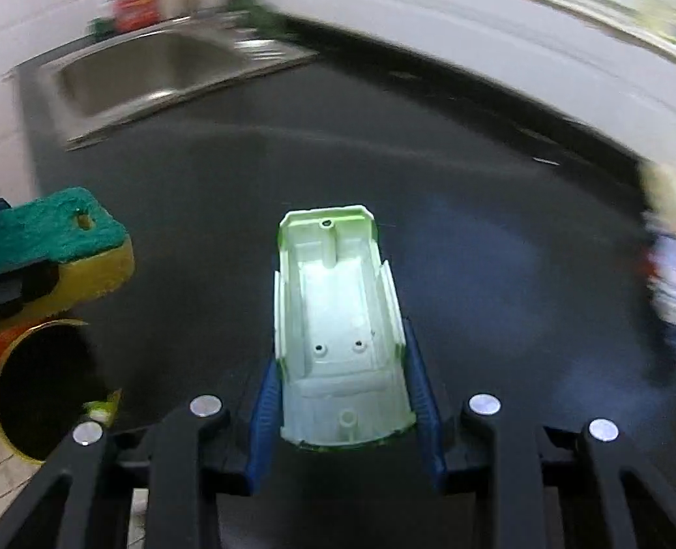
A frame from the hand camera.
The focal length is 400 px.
**Determine whether the spot at pixel 364,128 is located at a distance greater than 40 in from the camera.**
No

**How far off is the spot at pixel 657,413 from whoever took this picture? Reply in plain English.**
The distance from the camera to the spot at pixel 657,413 is 7.7 in.

**Give me the depth of the spot at pixel 296,290. Reply in plain English.**
The depth of the spot at pixel 296,290 is 4.8 in.

**Find the distance between the spot at pixel 246,411 and the camera. Reply in plain English.**
The camera sees the spot at pixel 246,411 at a depth of 3.1 in.

